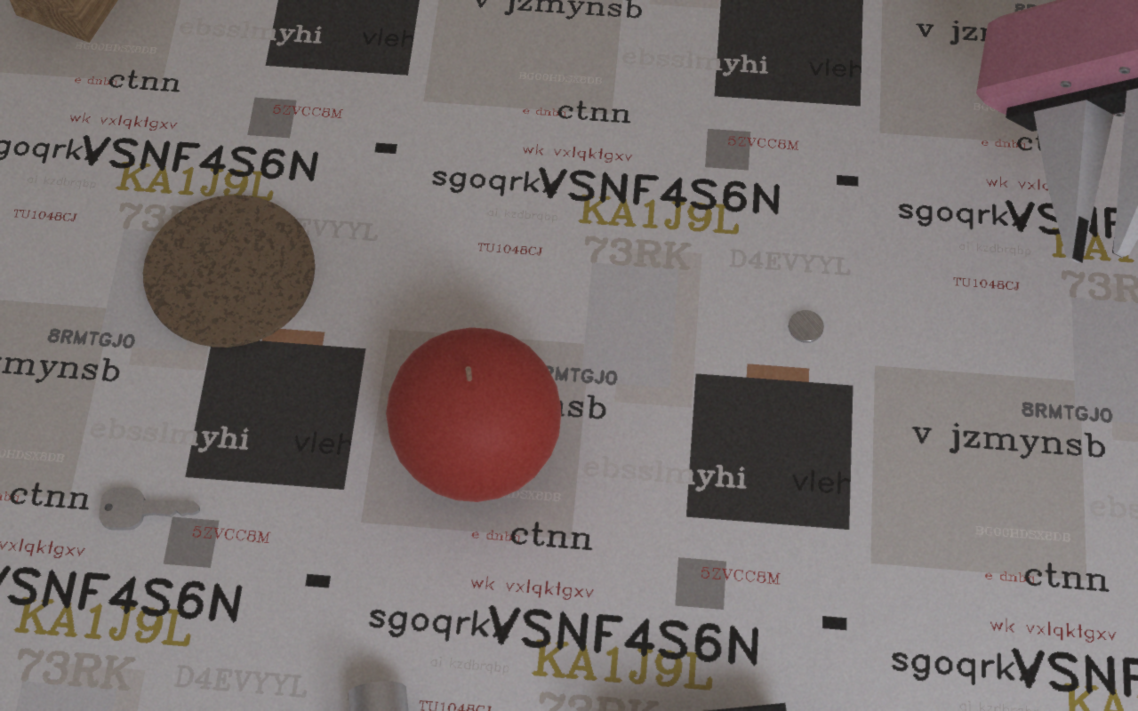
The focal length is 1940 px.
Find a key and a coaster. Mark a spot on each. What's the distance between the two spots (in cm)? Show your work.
Key: pixel (138, 508), depth ≈ 94.3 cm
Coaster: pixel (228, 271), depth ≈ 100.2 cm
Gap in the image plane ≈ 12.3 cm
Depth gap = 100.2 − 94.3 = 5.9 cm
Straight-line distance = √(gap in the image plane² + depth gap²) = √(12.3² + 5.9²) = 13.6 cm
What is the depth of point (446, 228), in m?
1.02
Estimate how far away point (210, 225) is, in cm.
101.5
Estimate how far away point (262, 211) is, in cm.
101.8
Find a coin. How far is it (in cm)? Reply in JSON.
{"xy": [805, 326], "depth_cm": 98.6}
